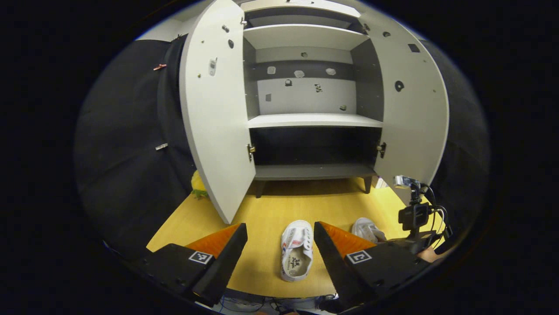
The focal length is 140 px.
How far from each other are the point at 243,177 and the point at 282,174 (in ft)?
0.470

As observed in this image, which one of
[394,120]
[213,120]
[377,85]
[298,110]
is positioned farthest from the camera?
[298,110]

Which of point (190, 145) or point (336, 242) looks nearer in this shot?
point (336, 242)

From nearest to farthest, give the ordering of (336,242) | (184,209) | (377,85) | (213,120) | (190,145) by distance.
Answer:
1. (336,242)
2. (190,145)
3. (213,120)
4. (377,85)
5. (184,209)

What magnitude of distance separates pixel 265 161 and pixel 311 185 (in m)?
0.226

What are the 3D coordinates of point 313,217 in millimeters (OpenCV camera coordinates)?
(117, 223, 414)

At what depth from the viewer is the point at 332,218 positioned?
0.400 metres

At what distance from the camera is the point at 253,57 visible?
47.8cm

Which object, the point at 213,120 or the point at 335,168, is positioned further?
the point at 335,168

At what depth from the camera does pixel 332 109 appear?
0.616 metres

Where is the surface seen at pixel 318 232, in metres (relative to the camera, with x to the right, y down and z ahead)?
(0.046, 0.095, 0.134)

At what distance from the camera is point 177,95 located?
66.0 centimetres

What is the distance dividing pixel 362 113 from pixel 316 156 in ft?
1.056

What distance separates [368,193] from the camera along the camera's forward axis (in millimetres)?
480

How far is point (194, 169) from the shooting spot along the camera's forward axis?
35.95 inches

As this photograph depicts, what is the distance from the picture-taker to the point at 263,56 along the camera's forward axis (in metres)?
0.523

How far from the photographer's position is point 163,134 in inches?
27.91

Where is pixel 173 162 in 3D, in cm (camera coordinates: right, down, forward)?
(-75.7, 3.1, 79.9)

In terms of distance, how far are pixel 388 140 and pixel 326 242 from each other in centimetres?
41.2

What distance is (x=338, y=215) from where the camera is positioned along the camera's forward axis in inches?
15.98

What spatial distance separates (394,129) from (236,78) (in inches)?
19.04

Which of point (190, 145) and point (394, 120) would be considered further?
point (394, 120)

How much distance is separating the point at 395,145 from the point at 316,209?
14.09 inches
